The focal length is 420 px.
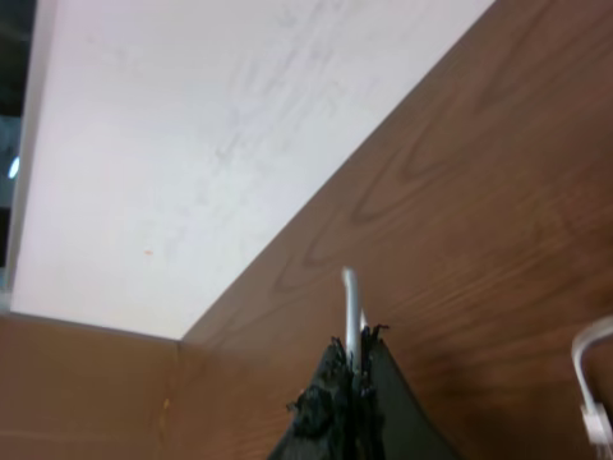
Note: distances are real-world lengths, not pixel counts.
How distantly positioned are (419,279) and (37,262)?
0.70 meters

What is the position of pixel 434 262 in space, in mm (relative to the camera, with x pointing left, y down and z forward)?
(-114, 29, 357)

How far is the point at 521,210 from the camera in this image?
29.3 centimetres

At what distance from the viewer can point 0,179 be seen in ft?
2.20

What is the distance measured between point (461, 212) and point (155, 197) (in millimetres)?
454

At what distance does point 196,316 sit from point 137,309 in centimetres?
12.0

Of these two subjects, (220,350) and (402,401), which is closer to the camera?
(402,401)

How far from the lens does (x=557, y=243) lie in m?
0.26

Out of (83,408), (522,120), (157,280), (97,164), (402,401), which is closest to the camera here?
(402,401)

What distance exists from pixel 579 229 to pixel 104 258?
73.5 centimetres

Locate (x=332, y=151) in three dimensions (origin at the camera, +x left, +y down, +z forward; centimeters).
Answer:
(-3.6, -10.5, 55.2)

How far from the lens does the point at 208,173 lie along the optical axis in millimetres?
588

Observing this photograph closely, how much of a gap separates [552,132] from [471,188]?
0.08 m

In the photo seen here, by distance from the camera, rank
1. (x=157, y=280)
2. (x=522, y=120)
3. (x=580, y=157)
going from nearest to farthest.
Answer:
(x=580, y=157)
(x=522, y=120)
(x=157, y=280)

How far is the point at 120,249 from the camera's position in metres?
0.74

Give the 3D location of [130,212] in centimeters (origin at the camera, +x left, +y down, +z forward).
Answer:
(26.5, -2.7, 65.6)

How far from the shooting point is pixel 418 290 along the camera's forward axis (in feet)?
1.20

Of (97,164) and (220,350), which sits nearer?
(97,164)

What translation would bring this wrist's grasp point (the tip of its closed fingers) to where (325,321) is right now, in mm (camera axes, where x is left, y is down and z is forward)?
(-14, 72, 391)

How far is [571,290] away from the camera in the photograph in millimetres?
243

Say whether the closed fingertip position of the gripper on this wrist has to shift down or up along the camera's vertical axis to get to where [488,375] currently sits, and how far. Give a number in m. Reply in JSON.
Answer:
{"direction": "down", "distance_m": 0.066}

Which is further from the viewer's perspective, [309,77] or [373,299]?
[309,77]

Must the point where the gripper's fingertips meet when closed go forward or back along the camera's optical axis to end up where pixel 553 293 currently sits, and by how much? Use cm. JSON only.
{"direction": "forward", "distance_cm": 15.8}

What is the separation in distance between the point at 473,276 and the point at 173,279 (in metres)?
0.63

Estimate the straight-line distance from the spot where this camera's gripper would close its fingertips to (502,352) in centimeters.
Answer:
22.4

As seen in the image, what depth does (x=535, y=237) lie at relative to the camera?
276 millimetres

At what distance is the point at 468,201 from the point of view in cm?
34.5
